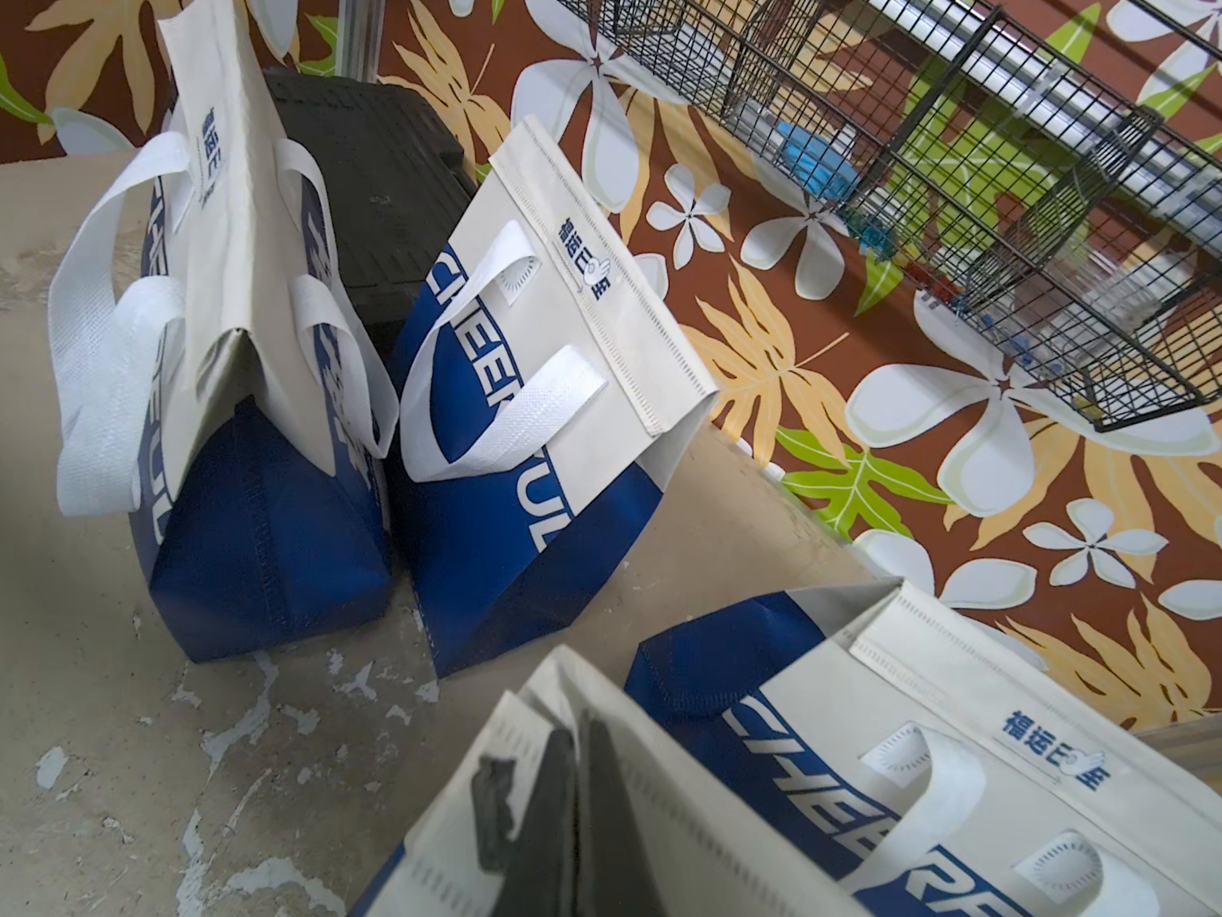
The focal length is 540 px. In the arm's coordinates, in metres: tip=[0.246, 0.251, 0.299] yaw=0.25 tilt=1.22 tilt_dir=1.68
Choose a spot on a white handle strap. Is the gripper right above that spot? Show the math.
White handle strap: at (316, 305)
Spot straight below the gripper: (374, 896)
Error right in the picture: about -0.086 m
Error up in the picture: about 0.147 m
Picture right, in the arm's axes = (cos(yaw), sin(yaw)) = (cos(0.25), sin(0.25)) = (0.969, 0.247)
Picture up, in the arm's axes = (-sin(yaw), cos(yaw)) = (-0.247, 0.969)
Move = error right * picture right + error up * picture up = -0.086 * (0.969, 0.247) + 0.147 * (-0.247, 0.969) = (-0.120, 0.121) m
New position = tip + move = (0.246, 0.251) + (-0.120, 0.121) = (0.126, 0.372) m
Distance to move = sqrt((-0.120)^2 + 0.121^2) = 0.170 m
Lined up (within 0.02 m)? 0.170 >= 0.02, so no
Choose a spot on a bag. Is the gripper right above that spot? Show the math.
Bag: at (555, 405)
Spot straight below the gripper: (374, 896)
Error right in the picture: about 0.016 m
Error up in the picture: about 0.153 m
Picture right, in the arm's axes = (cos(yaw), sin(yaw)) = (cos(0.25), sin(0.25)) = (0.969, 0.247)
Picture up, in the arm's axes = (-sin(yaw), cos(yaw)) = (-0.247, 0.969)
Move = error right * picture right + error up * picture up = 0.016 * (0.969, 0.247) + 0.153 * (-0.247, 0.969) = (-0.022, 0.152) m
New position = tip + move = (0.246, 0.251) + (-0.022, 0.152) = (0.224, 0.403) m
Distance to move = sqrt((-0.022)^2 + 0.152^2) = 0.154 m
Lined up (within 0.02 m)? 0.154 >= 0.02, so no
